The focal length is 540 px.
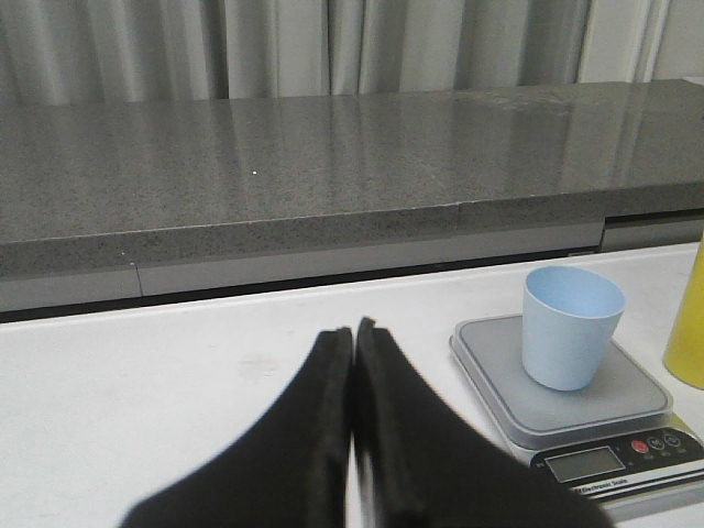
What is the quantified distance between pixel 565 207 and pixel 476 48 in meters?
0.719

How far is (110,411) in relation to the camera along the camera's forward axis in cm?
47.6

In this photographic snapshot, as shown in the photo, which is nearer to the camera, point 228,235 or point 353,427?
point 353,427

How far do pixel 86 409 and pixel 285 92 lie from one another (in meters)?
0.842

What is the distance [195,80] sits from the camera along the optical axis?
1.122 meters

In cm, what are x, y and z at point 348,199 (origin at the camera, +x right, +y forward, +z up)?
(-0.6, 65.6, 4.9)

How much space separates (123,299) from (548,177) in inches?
21.75

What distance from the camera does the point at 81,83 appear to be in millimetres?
1093

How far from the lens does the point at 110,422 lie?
0.464 meters

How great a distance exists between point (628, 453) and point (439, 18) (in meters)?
1.013

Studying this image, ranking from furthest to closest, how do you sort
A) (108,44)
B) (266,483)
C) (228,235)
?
1. (108,44)
2. (228,235)
3. (266,483)

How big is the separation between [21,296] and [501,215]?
1.820 feet

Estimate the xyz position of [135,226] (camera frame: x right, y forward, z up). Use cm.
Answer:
(-23.6, 58.9, 1.5)

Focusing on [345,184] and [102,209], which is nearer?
[102,209]

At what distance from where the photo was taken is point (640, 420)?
42.7 centimetres

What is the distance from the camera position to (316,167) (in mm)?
756

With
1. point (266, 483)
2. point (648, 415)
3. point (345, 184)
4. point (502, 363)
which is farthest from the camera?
point (345, 184)

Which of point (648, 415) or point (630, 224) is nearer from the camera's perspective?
point (648, 415)

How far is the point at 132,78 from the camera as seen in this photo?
1087 mm

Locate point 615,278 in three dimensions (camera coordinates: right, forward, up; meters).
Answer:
(0.326, 0.675, -0.049)

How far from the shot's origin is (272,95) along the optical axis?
119.1 centimetres

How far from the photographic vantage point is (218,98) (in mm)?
1157

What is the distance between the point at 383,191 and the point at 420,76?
671 millimetres
